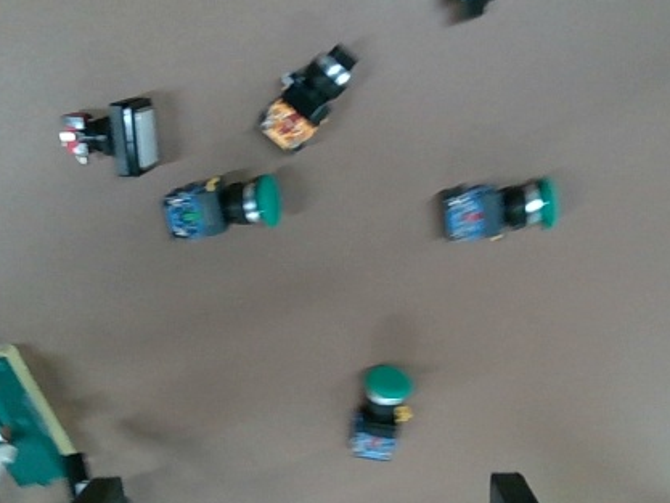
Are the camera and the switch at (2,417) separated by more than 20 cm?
yep
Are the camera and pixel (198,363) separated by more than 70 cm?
nope
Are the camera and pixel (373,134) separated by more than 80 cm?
nope
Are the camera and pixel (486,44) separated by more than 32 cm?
yep
